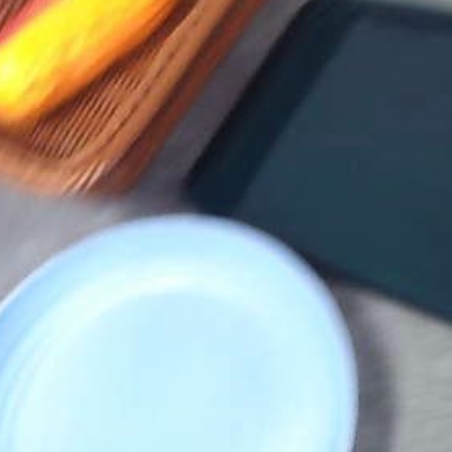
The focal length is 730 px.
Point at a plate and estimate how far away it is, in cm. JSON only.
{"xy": [175, 353], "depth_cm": 36.5}
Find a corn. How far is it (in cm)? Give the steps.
Pixel: (105, 18)
Opposite edges: (57, 2), (109, 67)
Span in the image = √((109 − 57)² + (67 − 2)²) = 83 px
Actual span ≈ 4.8 cm
Depth = focal length × actual span ÷ span in the image = 730 × 4.8 ÷ 83 = 42.2 cm
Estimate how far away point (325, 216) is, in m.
0.37
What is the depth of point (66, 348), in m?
0.39
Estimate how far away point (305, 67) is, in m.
0.42
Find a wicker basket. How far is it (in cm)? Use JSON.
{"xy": [95, 146], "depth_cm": 35.5}
